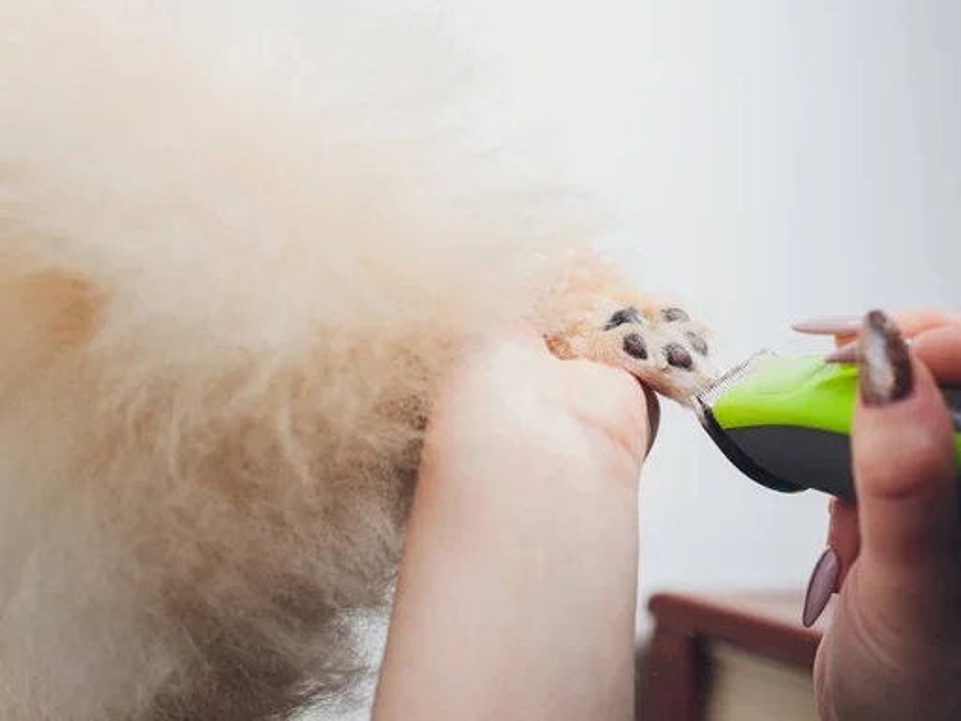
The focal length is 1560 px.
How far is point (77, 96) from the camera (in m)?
0.403
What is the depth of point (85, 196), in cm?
39.9
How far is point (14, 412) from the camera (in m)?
0.404
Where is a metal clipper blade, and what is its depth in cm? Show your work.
Position in the image: (727, 382)
Edge pixels: (695, 410), (770, 350)
Apparent span = sqrt((770 - 695)^2 + (410 - 350)^2) = 96 px
True span ≈ 2.6 cm
Distance from the camera = focal length * true span / apparent span = 1560 * 2.6 / 96 = 42.2 cm
